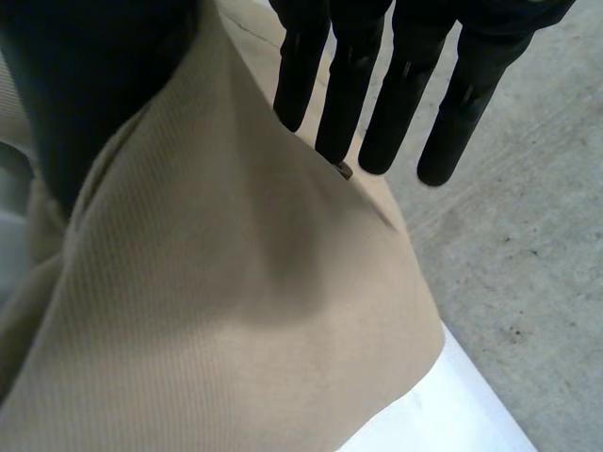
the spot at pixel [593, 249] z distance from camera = 50.2 centimetres
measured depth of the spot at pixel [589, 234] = 50.7 centimetres
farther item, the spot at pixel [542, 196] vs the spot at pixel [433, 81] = the spot at pixel [433, 81]
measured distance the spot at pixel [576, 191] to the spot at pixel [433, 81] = 29.1 centimetres
